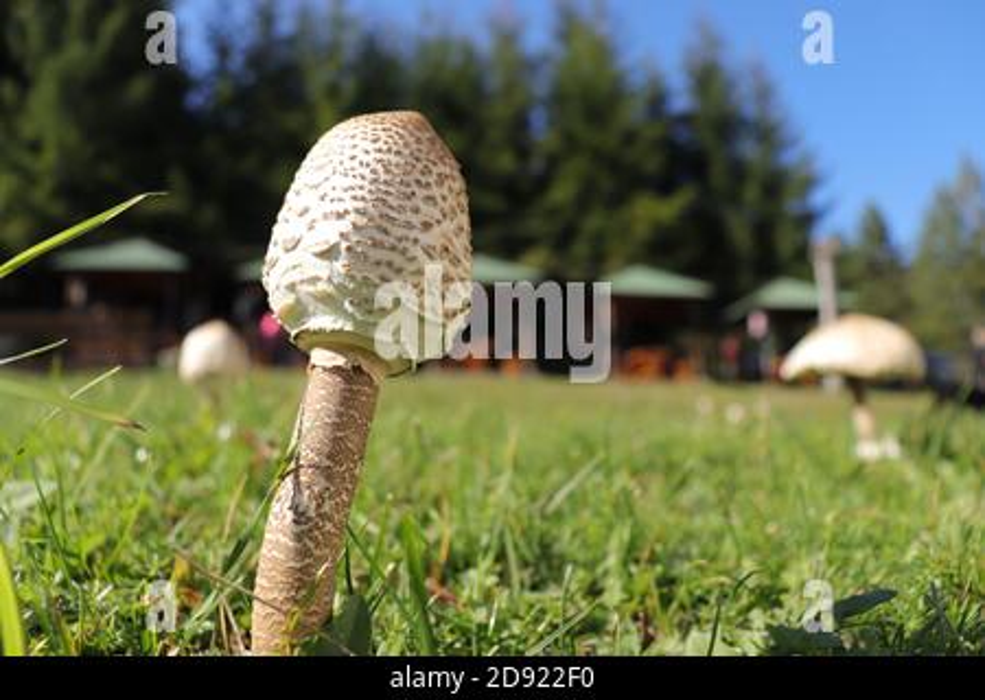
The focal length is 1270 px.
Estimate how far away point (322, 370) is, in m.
0.41
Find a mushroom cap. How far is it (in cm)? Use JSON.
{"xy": [371, 239], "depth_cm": 39.2}
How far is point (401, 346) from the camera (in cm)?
40.0
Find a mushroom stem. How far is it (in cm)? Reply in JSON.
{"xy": [311, 508], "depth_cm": 39.5}
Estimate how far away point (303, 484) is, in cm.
39.6
